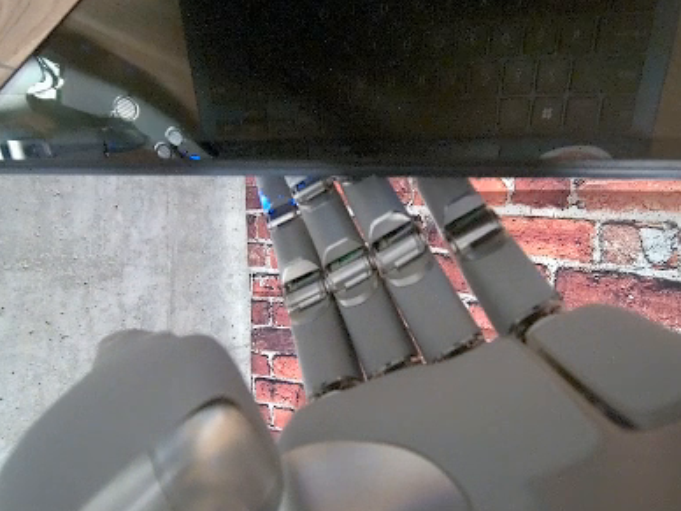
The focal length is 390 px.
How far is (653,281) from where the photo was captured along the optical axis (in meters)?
0.533

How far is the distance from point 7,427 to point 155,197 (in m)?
0.505

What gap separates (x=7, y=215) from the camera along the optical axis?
0.724m

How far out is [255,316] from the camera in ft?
3.445

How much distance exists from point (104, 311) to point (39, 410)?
204 millimetres

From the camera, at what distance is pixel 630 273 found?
0.549 metres

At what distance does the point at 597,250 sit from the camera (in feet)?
1.884

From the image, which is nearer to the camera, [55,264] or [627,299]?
[627,299]

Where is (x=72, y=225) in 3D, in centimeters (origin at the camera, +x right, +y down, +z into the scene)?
(-54.4, -5.4, 80.6)

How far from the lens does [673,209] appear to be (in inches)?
20.52

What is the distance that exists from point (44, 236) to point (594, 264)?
973mm

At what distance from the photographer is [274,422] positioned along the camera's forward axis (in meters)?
1.063

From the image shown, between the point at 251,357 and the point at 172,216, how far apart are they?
1.304ft

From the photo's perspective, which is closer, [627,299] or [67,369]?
[627,299]

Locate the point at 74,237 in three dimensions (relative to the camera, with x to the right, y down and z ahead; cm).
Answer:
(-54.3, -3.2, 80.9)

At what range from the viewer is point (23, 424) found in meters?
0.752

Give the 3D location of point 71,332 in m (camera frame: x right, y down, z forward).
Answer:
(-0.555, 0.148, 0.811)

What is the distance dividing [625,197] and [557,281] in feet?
0.470

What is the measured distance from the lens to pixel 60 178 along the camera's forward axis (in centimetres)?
78.7

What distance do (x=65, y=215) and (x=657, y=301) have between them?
3.386 feet
